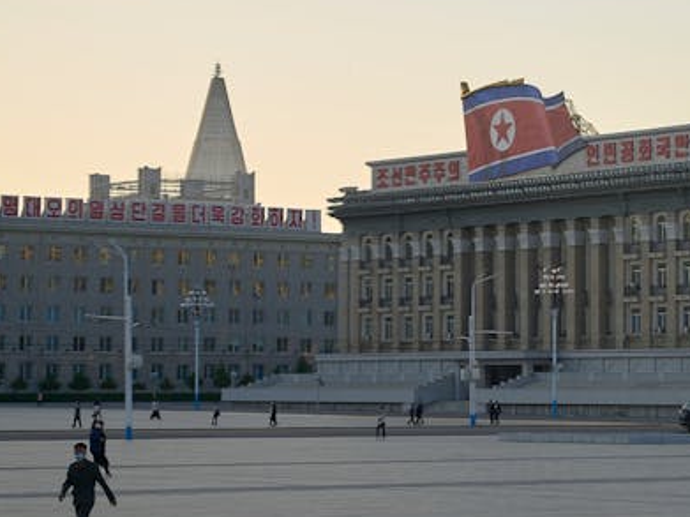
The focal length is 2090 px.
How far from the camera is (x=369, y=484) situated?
170 feet

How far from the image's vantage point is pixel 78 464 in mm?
31691

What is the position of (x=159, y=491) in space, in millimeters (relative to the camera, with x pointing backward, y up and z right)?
(-48524, -5422, -4312)

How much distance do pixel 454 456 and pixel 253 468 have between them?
1172 centimetres

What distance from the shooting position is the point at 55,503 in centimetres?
4350

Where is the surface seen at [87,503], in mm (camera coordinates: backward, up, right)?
(-31332, -3688, -3874)

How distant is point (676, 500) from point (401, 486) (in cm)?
795

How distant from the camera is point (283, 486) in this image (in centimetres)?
5100

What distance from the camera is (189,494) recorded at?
4707 centimetres

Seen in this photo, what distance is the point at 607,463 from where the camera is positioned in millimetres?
64393

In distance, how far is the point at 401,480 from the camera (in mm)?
53532

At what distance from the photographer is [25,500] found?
146 ft

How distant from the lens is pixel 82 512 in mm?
31221

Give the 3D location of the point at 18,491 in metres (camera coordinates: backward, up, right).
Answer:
(-47.77, -5.34, -7.49)
